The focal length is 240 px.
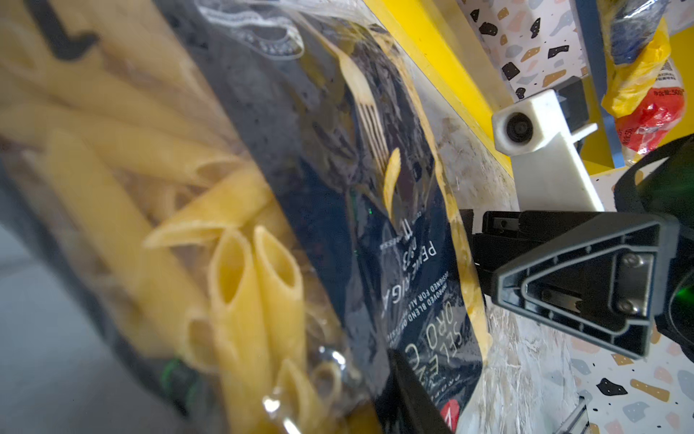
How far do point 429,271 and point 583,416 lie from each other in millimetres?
714

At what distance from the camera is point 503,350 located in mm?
304

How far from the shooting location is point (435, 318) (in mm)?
128

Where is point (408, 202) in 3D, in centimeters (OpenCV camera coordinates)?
(3.2, -1.2, 11.8)

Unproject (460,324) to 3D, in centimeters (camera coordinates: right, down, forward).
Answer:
(7.0, 5.3, 14.5)

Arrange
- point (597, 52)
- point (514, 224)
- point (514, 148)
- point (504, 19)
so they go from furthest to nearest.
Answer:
point (504, 19), point (597, 52), point (514, 224), point (514, 148)

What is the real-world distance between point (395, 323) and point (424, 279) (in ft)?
0.102

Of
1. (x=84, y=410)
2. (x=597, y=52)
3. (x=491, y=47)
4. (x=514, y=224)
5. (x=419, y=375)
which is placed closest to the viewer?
(x=84, y=410)

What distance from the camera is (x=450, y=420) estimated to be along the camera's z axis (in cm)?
13.0

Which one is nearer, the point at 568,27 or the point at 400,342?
the point at 400,342

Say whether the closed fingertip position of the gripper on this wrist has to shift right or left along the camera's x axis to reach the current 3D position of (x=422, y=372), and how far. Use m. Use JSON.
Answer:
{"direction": "right", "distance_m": 0.039}

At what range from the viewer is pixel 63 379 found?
77 mm

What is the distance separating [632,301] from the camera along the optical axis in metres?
0.117

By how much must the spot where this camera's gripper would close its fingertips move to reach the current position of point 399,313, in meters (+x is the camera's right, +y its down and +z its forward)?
(0.026, -0.017, 0.013)

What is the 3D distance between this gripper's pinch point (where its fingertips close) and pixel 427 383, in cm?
5.0

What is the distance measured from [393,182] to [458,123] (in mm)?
290

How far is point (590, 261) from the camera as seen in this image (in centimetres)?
12.9

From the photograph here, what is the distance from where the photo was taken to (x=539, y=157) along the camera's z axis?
170 mm

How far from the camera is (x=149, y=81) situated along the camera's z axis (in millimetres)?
58

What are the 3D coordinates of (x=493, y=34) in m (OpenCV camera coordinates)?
(0.343, -0.416, 0.556)

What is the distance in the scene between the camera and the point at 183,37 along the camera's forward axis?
0.060m

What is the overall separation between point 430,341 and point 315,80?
120mm

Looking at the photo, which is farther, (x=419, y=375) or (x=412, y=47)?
(x=412, y=47)

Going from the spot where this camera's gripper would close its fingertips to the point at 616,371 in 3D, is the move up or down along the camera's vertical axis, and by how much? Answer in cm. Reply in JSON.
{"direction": "down", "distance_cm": 23.9}

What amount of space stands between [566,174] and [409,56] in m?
0.197

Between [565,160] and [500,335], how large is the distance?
0.757ft

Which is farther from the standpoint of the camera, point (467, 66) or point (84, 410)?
point (467, 66)
